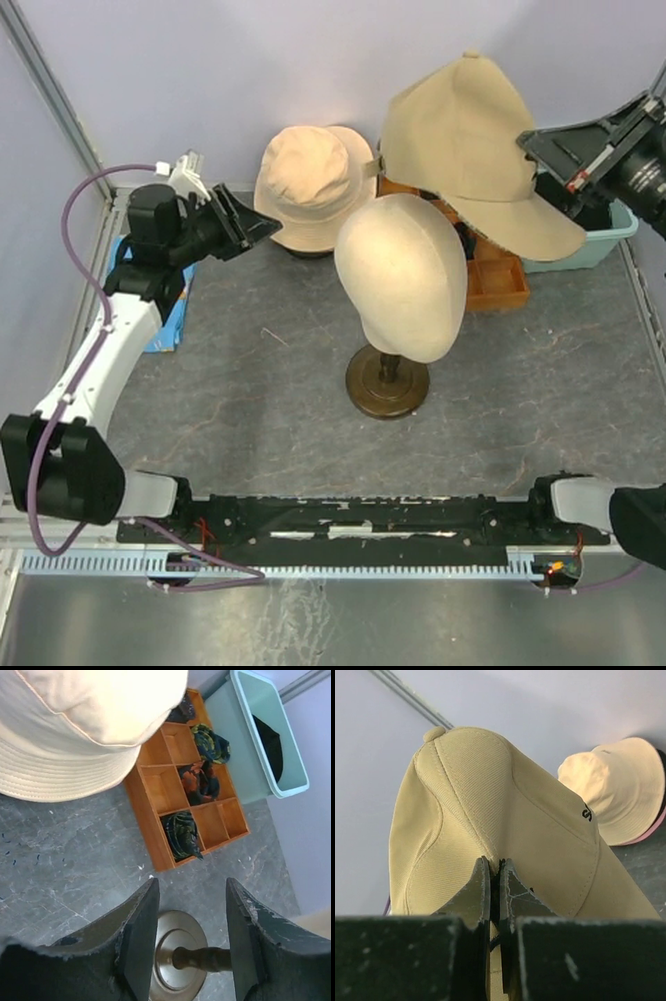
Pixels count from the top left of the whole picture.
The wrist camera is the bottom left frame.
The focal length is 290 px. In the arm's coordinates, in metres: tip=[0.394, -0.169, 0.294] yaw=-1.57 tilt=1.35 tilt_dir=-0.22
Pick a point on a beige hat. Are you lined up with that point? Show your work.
Beige hat: at (54, 729)
Where the gripper would land if lowered vertically: (31, 924)
Error right in the image: about -0.062 m, ignoring height (the point only appears right of the landing spot because of the viewpoint)
Error up in the image: about 0.123 m
Image right, in the arm's axes = (cos(yaw), sin(yaw)) = (cos(-1.57), sin(-1.57)) = (0.001, -1.000)
Image up, in the arm's axes = (-sin(yaw), cos(yaw)) = (1.000, 0.001)
Move = error right * image right + error up * image up = -0.062 * (0.001, -1.000) + 0.123 * (1.000, 0.001) = (0.123, 0.062) m
Target = tip + move = (0.394, -0.169) + (0.123, 0.062) = (0.517, -0.107) m
Length of the move = sqrt(0.123^2 + 0.062^2) = 0.138 m
Lined up (within 0.02 m)? 0.138 >= 0.02, so no
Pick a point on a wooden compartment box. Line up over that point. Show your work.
Wooden compartment box: at (181, 793)
Where the gripper would land if lowered vertically: (31, 924)
Error right in the image: about 0.194 m
Error up in the image: about 0.243 m
Image right, in the arm's axes = (cos(yaw), sin(yaw)) = (cos(-1.57), sin(-1.57)) = (0.001, -1.000)
Image up, in the arm's axes = (-sin(yaw), cos(yaw)) = (1.000, 0.001)
Move = error right * image right + error up * image up = 0.194 * (0.001, -1.000) + 0.243 * (1.000, 0.001) = (0.243, -0.194) m
Target = tip + move = (0.394, -0.169) + (0.243, -0.194) = (0.637, -0.363) m
Length of the move = sqrt(0.243^2 + (-0.194)^2) = 0.311 m
Lined up before the move (within 0.02 m)? 0.311 >= 0.02, so no
